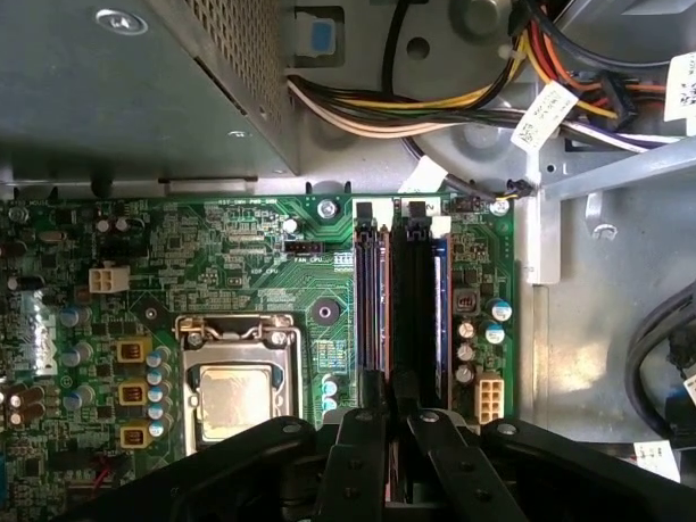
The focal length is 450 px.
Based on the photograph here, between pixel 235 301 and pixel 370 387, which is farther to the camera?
pixel 235 301

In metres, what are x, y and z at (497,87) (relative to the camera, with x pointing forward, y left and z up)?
(0.180, -0.060, 0.070)

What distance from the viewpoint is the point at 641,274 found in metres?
0.204

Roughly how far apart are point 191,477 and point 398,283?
3.96 inches

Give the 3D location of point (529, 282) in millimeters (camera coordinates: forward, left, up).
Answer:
(197, -80, -10)

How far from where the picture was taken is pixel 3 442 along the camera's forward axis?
0.645ft

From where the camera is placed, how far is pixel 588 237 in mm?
204

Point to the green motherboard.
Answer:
[215, 248]

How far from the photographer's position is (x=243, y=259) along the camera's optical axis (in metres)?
0.192

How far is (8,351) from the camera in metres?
0.196

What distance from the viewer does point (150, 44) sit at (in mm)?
69

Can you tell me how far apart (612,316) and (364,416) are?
0.474ft

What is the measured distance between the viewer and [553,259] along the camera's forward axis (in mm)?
193

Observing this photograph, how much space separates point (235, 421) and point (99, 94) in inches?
5.58

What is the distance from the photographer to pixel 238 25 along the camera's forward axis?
0.337ft

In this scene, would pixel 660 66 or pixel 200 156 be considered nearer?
pixel 660 66

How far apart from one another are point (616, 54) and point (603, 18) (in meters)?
0.032

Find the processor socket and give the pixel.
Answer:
[233,380]

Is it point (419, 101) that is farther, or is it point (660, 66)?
point (419, 101)
